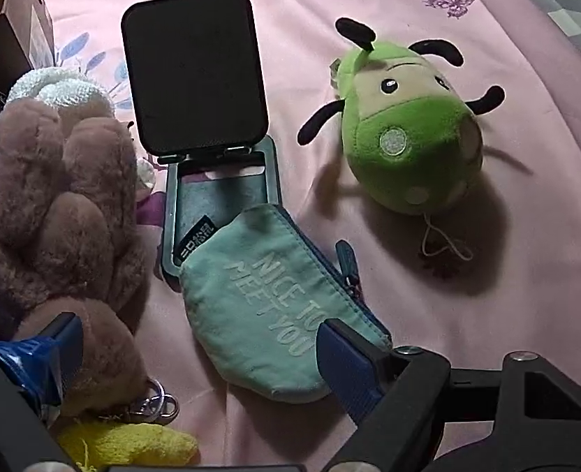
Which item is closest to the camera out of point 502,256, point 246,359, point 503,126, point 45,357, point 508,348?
point 45,357

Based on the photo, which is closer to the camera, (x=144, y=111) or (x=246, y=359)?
(x=246, y=359)

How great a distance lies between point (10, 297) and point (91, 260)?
0.143 feet

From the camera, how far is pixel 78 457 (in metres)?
0.206

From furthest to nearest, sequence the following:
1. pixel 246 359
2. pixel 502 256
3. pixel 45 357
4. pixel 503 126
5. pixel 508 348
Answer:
pixel 503 126, pixel 502 256, pixel 508 348, pixel 246 359, pixel 45 357

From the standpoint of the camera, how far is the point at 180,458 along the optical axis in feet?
0.742

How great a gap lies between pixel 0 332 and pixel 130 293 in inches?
2.88

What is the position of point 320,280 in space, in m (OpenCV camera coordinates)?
(0.016, 0.023, 0.268)

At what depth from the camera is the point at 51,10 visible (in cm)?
50.2

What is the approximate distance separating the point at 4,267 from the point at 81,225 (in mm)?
43

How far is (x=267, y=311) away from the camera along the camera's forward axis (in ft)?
0.843

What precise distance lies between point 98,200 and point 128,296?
0.054 meters

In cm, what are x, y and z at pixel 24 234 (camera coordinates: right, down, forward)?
(-12.1, 0.1, 21.7)

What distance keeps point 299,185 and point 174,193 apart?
0.079 meters

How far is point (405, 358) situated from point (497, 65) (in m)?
0.357

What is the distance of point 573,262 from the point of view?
281mm

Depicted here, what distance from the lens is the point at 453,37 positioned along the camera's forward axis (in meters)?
0.413

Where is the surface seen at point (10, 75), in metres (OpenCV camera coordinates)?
(-0.193, -0.112, 0.314)

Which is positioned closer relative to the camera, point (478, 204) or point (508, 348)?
point (508, 348)

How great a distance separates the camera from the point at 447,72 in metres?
0.384

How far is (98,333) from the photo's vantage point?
0.225 metres

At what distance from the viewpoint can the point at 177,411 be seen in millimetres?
249
